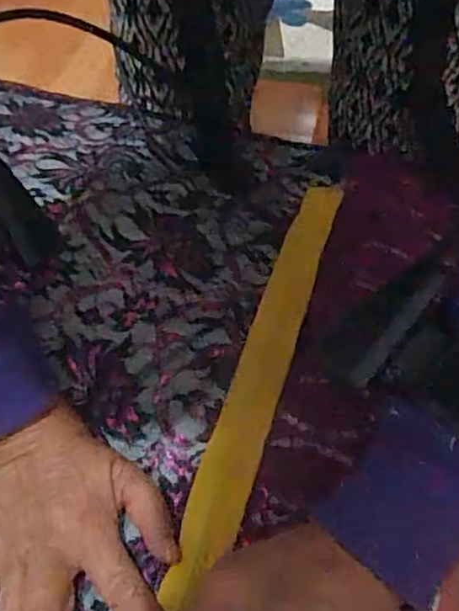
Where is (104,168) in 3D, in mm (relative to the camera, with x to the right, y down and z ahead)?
(-96, -104, 474)

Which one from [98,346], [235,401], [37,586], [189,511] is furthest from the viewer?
[98,346]

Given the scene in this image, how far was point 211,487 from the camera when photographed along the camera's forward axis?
309mm

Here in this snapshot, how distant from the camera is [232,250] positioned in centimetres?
42.8

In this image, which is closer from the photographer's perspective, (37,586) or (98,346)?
(37,586)

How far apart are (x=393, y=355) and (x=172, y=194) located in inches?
8.67

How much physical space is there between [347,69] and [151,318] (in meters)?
0.297

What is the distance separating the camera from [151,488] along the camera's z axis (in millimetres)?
312

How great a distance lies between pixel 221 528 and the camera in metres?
0.297

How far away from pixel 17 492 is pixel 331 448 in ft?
0.538

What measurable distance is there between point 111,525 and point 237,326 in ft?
0.457

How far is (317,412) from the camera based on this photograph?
0.333 meters

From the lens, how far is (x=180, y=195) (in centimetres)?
46.9

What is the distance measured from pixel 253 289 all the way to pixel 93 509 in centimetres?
17.1

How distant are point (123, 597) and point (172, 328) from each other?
15.7cm

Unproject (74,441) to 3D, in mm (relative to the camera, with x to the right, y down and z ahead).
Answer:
(-82, 72, 322)

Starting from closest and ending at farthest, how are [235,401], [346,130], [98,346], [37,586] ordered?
[37,586], [235,401], [98,346], [346,130]

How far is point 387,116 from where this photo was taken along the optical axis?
508mm

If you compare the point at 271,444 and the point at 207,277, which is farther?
the point at 207,277

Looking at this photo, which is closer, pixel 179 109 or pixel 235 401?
pixel 235 401

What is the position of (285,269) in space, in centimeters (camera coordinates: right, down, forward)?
(3.7, -2.4, 40.6)

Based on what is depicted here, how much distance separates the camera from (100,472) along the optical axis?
31.1cm

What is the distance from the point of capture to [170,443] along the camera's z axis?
0.330 meters
